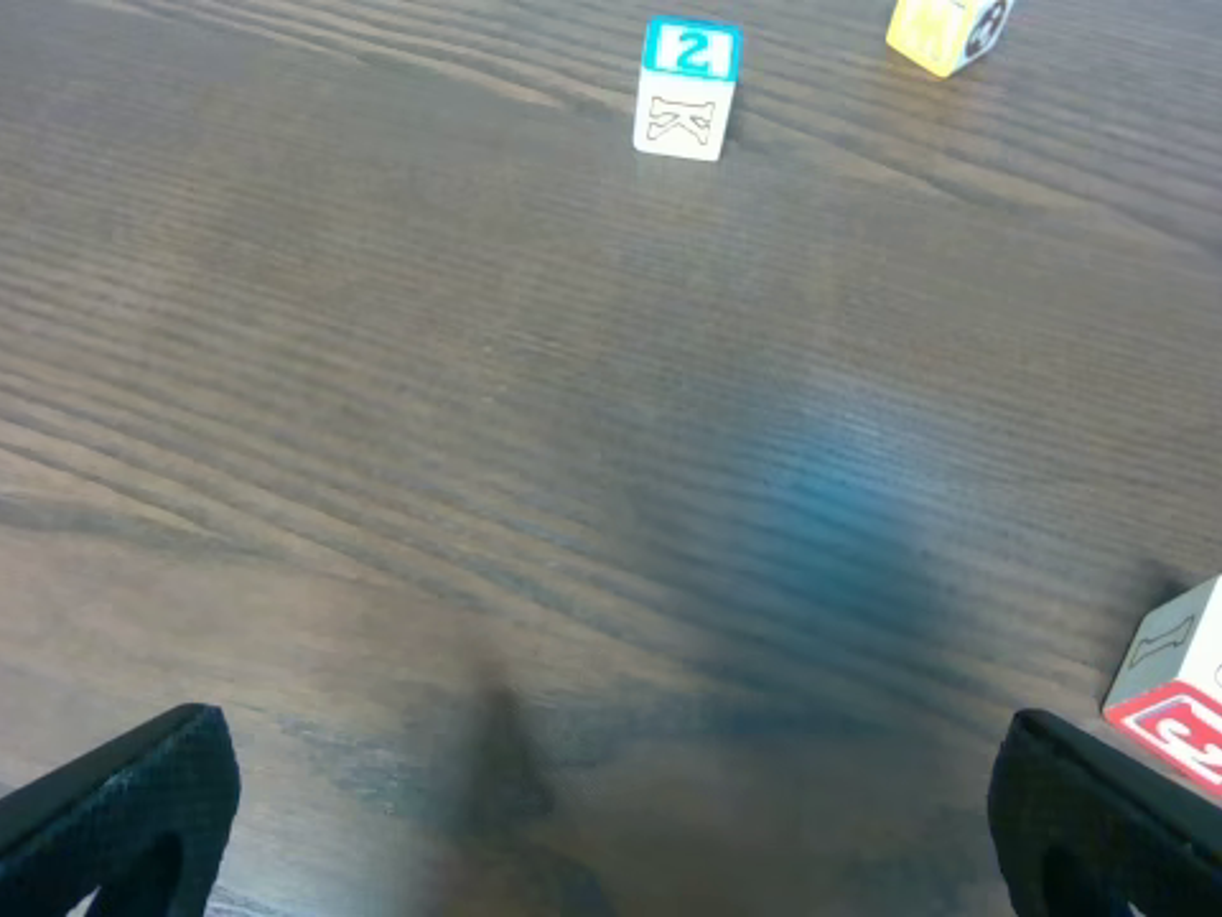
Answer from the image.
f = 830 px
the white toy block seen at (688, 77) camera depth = 25.0 centimetres
